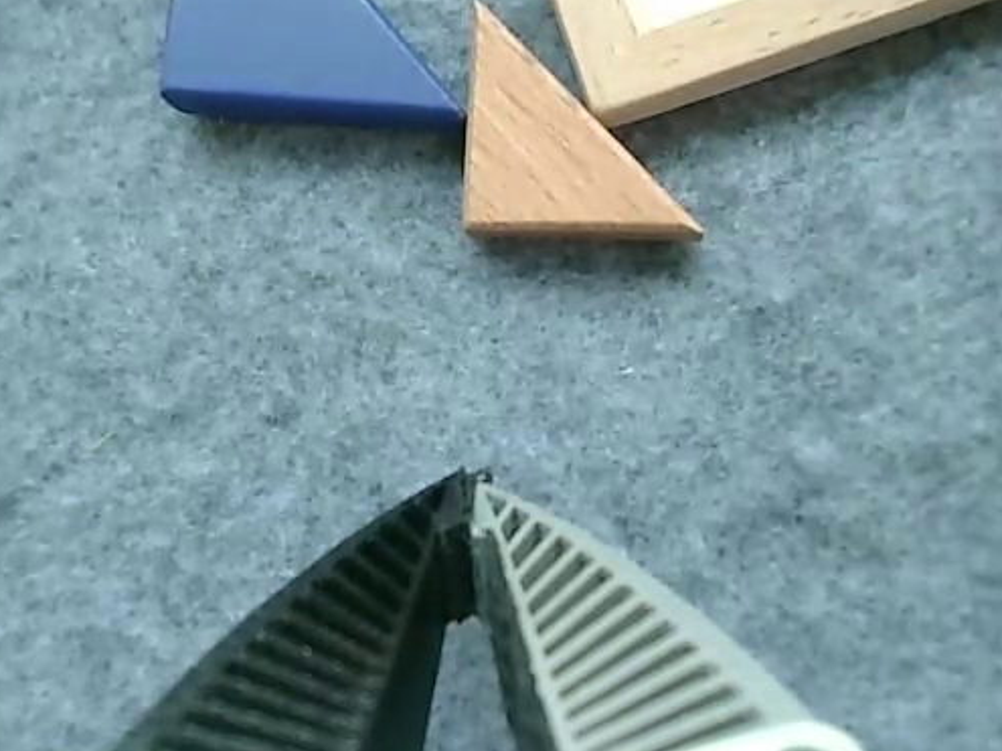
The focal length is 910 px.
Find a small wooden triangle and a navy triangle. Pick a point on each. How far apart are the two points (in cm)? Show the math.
Small wooden triangle: pixel (549, 164), depth ≈ 13.0 cm
Navy triangle: pixel (278, 15), depth ≈ 13.7 cm
Difference in the image plane ≈ 4.7 cm
Depth difference = 13.7 - 13.0 = 0.7 cm
Distance = √(difference in the image plane² + depth difference²) = √(4.7² + 0.7²) = 4.8 cm
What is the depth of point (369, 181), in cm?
14.3
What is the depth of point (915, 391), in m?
0.129
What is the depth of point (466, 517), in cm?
12.2
